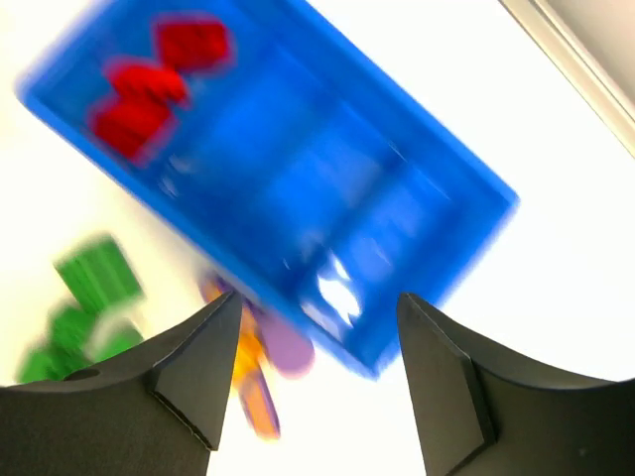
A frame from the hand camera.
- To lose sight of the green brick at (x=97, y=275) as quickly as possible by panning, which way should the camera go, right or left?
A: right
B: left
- A
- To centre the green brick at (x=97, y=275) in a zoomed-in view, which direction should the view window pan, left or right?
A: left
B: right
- A
